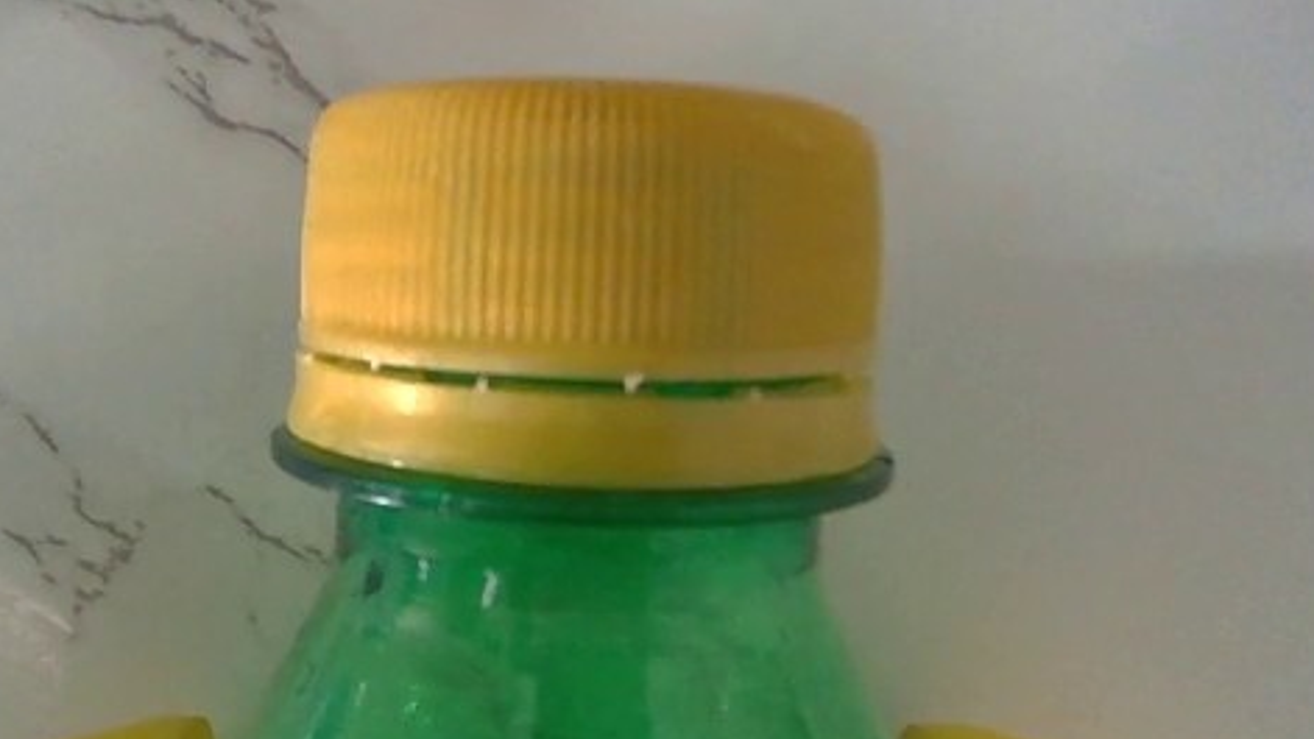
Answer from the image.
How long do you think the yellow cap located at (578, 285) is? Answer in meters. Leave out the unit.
0.040
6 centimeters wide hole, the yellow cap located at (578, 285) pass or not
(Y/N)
Y
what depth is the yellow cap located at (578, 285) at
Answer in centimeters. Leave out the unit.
6.7
